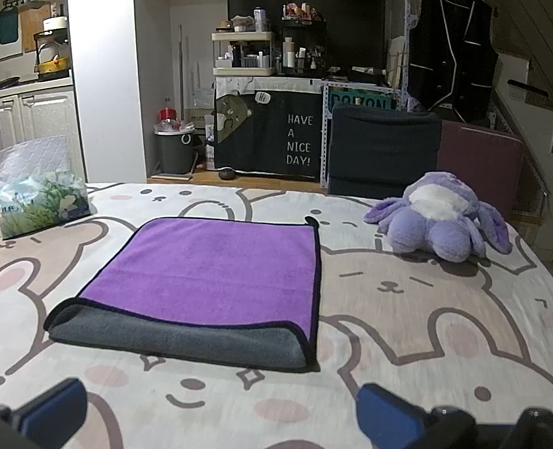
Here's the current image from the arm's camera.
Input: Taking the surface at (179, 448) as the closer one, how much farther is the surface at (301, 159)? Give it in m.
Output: Relative to the surface at (179, 448), the surface at (301, 159) is further back by 2.05 m.
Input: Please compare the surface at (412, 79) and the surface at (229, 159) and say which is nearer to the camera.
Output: Of the surface at (412, 79) and the surface at (229, 159), nearest the camera position is the surface at (412, 79).
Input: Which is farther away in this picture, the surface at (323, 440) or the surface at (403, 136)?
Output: Comparing the surface at (323, 440) with the surface at (403, 136), the object at greater depth is the surface at (403, 136).
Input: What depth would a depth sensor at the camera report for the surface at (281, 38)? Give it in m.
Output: The distance between the camera and the surface at (281, 38) comes out to 2.21 m.
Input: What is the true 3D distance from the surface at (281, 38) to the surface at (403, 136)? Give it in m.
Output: Straight-line distance, the surface at (281, 38) to the surface at (403, 136): 1.22 m.
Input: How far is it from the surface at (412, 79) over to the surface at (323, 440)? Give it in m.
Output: Straight-line distance, the surface at (412, 79) to the surface at (323, 440): 2.01 m.
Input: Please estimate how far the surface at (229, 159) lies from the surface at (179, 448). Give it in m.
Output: The straight-line distance between the surface at (229, 159) and the surface at (179, 448) is 2.21 m.
